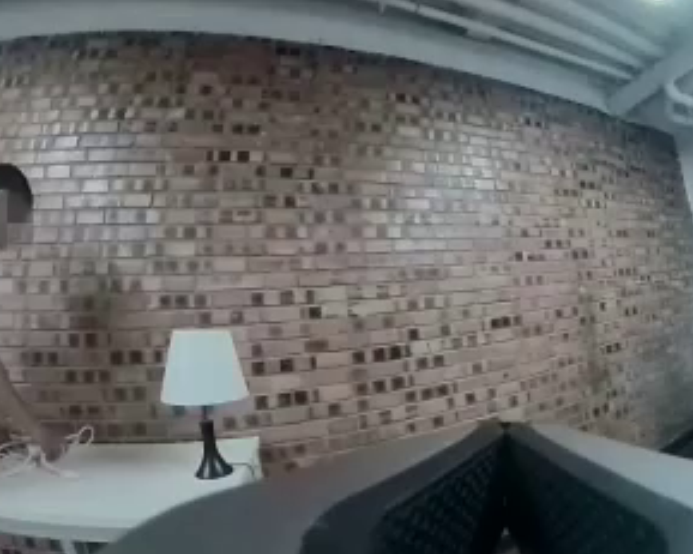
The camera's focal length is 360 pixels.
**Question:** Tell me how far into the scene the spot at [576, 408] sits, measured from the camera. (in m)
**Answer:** 1.497 m

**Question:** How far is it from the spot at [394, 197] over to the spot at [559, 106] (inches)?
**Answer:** 52.0 in

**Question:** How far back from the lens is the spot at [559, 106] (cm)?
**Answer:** 181.8 cm

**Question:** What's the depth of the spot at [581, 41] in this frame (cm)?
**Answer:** 148.9 cm

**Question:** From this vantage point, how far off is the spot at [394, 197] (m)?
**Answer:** 1.546 m

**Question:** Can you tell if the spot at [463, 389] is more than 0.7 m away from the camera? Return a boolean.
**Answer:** true

